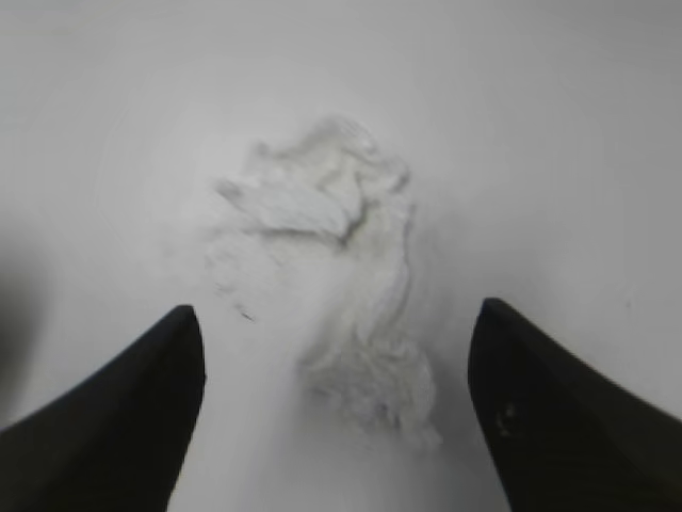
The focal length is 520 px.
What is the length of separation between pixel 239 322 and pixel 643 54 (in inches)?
8.97

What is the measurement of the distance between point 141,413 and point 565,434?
67 mm

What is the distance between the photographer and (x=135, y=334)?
0.771 feet

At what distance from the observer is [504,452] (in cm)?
10.2

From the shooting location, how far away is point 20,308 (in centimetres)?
23.3

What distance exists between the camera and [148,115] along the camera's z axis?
239 mm

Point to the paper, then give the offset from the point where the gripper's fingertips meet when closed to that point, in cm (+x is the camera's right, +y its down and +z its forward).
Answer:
(345, 276), offset (0.2, -0.7, 11.8)

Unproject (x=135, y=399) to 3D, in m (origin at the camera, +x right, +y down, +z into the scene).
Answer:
(-0.033, 0.026, 0.085)

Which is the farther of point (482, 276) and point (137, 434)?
point (482, 276)

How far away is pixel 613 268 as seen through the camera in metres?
0.246

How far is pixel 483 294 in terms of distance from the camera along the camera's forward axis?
0.243m

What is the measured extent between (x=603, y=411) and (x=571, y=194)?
0.189 meters

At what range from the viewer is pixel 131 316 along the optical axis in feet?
0.771

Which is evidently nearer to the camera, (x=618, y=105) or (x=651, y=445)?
(x=651, y=445)

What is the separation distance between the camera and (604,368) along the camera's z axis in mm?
245

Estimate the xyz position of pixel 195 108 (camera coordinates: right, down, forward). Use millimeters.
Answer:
(-68, -59, 240)

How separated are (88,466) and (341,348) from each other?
0.163m
